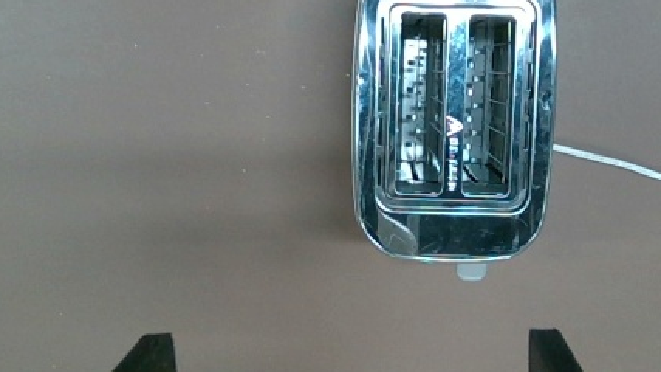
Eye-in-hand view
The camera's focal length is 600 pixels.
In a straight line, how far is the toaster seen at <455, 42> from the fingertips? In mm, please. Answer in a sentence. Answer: The toaster seen at <455, 42> sits 321 mm from the gripper's fingertips.
